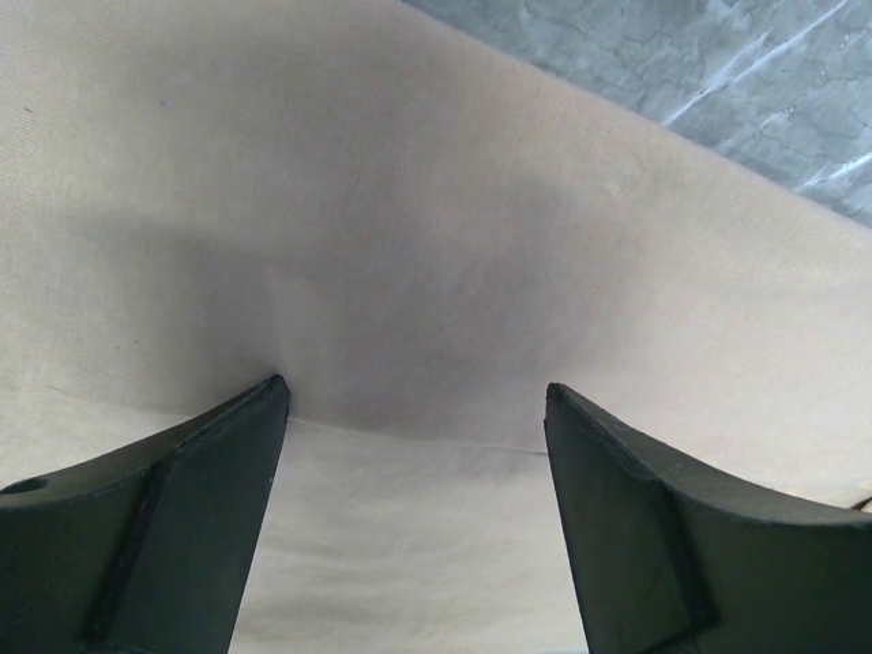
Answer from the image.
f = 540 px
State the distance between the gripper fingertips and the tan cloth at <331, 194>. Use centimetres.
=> approximately 5.8 cm
